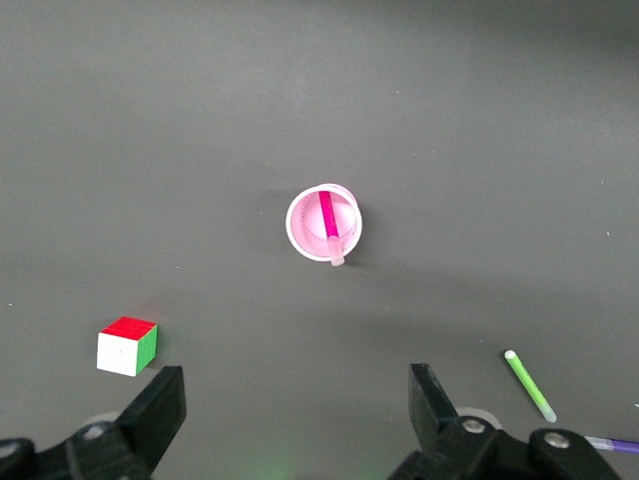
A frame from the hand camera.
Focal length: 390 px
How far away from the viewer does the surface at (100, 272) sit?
59 cm.

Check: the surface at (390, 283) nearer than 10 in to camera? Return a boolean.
False

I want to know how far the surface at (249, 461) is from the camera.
64 cm.

